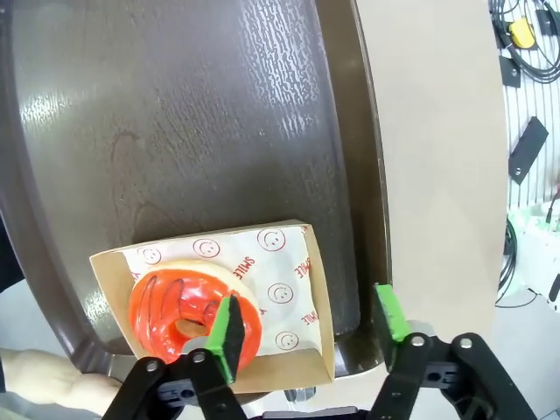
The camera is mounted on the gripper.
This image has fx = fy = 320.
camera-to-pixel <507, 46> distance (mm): 443
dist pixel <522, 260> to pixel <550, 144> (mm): 277
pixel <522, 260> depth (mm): 560
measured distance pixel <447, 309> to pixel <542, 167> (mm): 411
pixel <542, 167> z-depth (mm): 546
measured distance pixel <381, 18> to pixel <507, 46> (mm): 334
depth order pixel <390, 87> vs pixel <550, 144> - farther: pixel <550, 144>
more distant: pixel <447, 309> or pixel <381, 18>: pixel <447, 309>
